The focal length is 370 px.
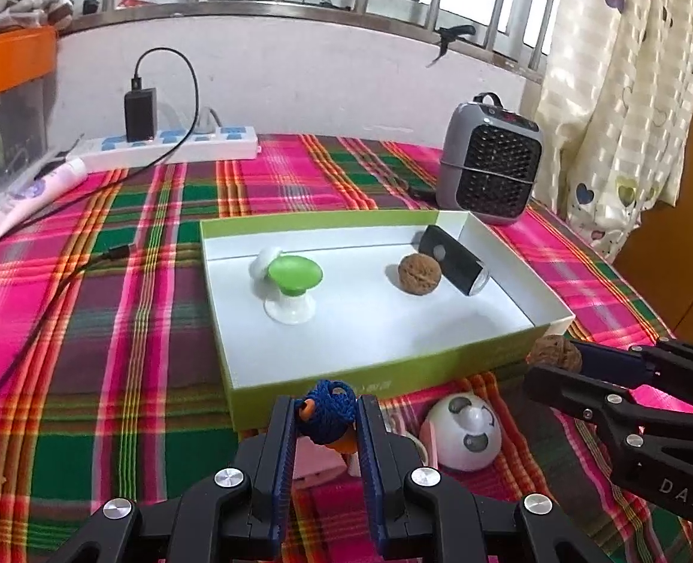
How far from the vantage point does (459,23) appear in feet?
1.909

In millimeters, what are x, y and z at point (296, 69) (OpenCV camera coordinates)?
(-76, -352, 535)

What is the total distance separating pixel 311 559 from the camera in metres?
0.120

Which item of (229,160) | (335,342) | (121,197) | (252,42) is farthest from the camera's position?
(252,42)

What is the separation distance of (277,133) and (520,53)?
1.965 ft

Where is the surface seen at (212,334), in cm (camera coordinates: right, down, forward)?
(-7.9, 3.1, 20.7)

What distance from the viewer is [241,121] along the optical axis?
55.8cm

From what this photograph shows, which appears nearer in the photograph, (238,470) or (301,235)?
(238,470)

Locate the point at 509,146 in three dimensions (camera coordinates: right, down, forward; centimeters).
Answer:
(17.0, -14.3, 34.0)

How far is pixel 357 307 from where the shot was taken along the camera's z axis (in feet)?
0.816

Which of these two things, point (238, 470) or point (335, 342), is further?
point (335, 342)

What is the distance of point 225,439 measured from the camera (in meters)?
0.158

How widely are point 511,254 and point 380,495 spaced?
0.864 feet

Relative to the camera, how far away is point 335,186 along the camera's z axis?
40.4cm

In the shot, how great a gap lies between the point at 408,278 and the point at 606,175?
0.724 meters

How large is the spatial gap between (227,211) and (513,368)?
269 mm

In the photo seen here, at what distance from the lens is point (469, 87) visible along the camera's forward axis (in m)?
0.633

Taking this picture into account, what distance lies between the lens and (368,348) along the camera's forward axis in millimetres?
221

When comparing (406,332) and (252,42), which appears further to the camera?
(252,42)

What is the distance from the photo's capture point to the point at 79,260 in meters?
0.235

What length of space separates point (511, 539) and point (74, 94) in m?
0.696

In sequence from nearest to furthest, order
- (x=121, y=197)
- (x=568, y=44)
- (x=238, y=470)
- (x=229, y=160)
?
(x=238, y=470) < (x=121, y=197) < (x=229, y=160) < (x=568, y=44)

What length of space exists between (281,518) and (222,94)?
60.7cm
